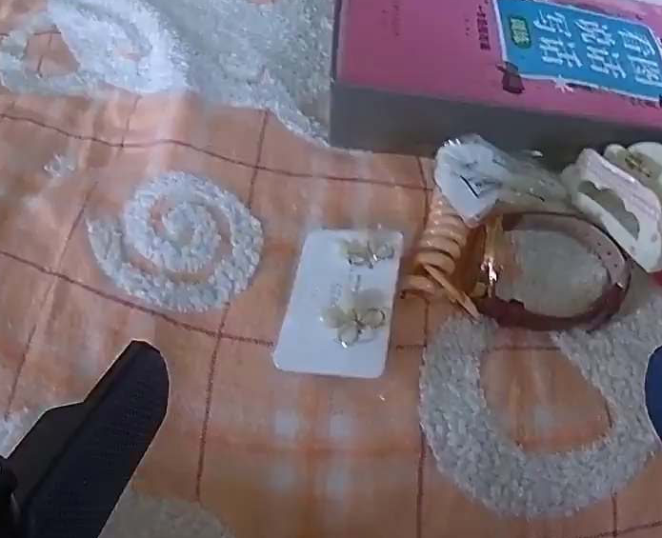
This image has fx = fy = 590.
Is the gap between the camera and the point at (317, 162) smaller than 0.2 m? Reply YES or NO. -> NO.
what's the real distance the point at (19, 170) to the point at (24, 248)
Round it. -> Somewhere around 0.05 m.
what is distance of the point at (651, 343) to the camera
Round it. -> 0.22 m.
